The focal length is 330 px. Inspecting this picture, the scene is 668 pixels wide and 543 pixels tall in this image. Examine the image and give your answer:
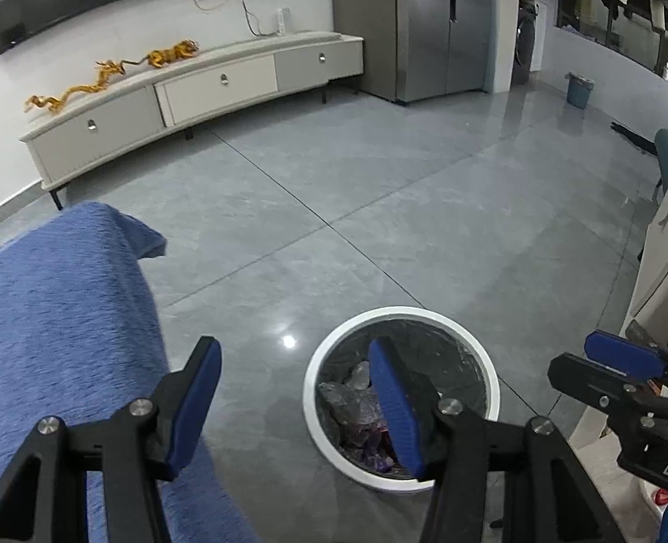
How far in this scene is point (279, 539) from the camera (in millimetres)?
429

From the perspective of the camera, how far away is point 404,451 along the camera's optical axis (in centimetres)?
7.9

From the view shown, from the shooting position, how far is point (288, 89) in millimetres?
1517

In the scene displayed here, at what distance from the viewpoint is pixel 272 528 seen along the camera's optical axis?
17.43 inches

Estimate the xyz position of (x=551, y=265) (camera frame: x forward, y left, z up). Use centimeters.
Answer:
(85.9, -66.7, 1.0)

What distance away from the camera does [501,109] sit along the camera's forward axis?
1.789 meters

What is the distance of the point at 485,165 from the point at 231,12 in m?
1.465

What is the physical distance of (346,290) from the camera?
0.811 metres

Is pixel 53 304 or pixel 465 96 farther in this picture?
pixel 465 96

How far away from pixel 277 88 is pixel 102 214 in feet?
4.810

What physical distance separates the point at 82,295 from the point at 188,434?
221 mm

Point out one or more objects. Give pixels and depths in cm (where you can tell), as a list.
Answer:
- round white-rimmed trash bin [399,313]: 45.1 cm
- crumpled clear plastic bag [348,400]
- TV cabinet [192,101]: 125.4 cm
- blue towel [4,351]

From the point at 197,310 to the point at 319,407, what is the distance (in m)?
0.511

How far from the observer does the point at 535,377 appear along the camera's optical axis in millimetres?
628

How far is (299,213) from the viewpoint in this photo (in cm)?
102.2

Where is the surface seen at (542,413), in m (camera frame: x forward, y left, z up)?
(0.569, -0.459, -0.306)

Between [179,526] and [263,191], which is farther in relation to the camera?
[263,191]

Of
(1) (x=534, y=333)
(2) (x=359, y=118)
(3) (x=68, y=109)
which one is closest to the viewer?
(1) (x=534, y=333)
